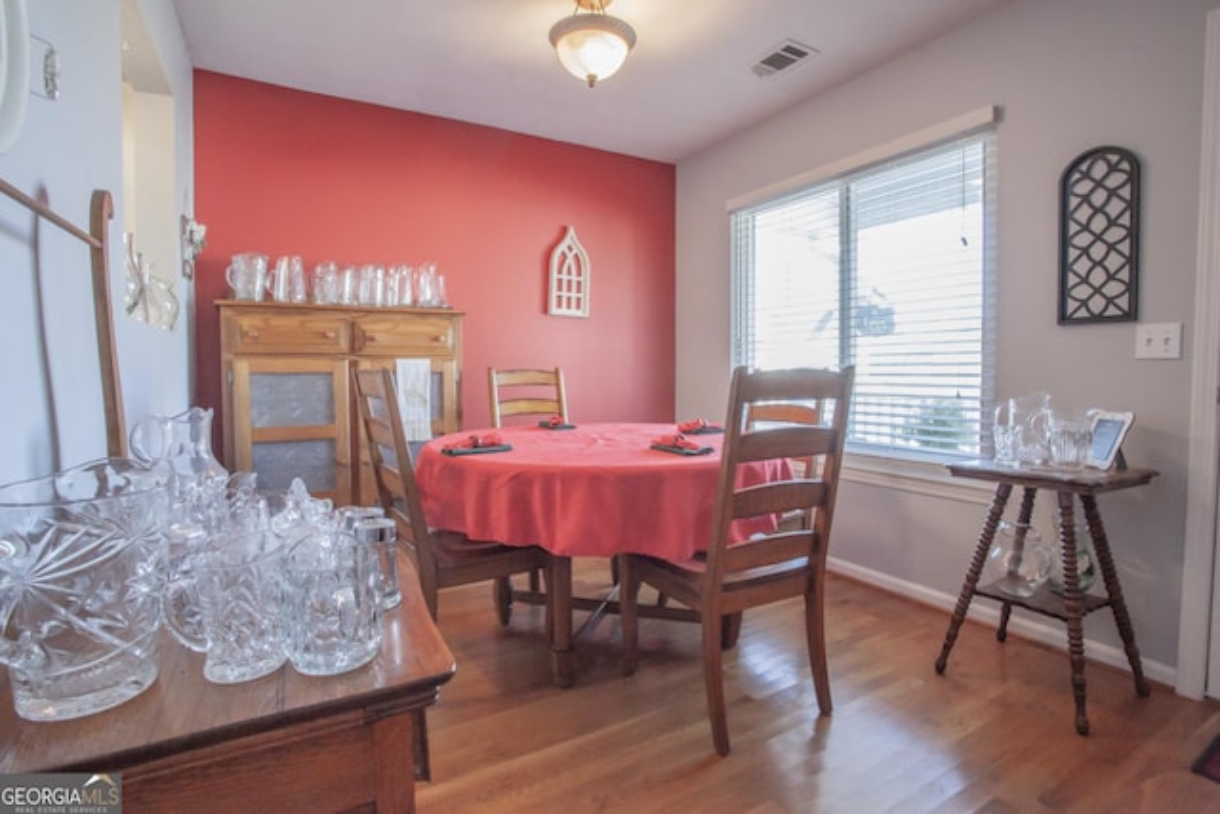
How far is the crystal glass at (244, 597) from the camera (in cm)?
63.0
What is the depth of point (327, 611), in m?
0.64
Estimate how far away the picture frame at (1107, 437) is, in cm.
200.2
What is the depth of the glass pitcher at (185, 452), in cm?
123.5
